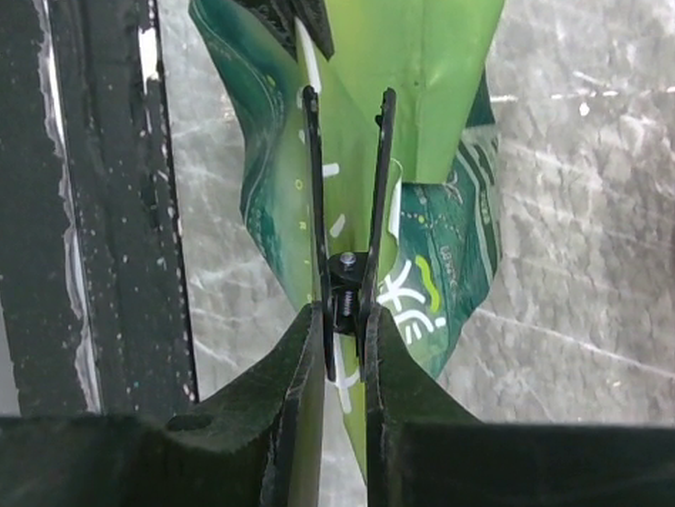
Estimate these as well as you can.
**Looking at this photo, what's the depth of the black spring clip at (346, 274)?**
It's about 0.148 m away.

**Distance from the surface at (446, 79) to the surface at (425, 244)?**
The distance is about 0.068 m.

**quick q: the surface at (425, 244) under 0.1 m from the cam? Write 1 for yes and 0 for no.**
0

**the camera and the surface at (557, 168) less than 0.15 m apart? Write 1 for yes and 0 for no.**
0

**Is it the case that the surface at (604, 275) lies farther from the camera than the surface at (446, 79)? Write 1 for yes and 0 for no.**
1

**Depth estimate for the surface at (655, 123), please.**
Close to 0.333 m.

**0.18 m — is the surface at (9, 392) closer than that to the camera? Write 1 for yes and 0 for no.**
0

**What's the camera's distance to the surface at (637, 74)?**
Maybe 0.329 m.

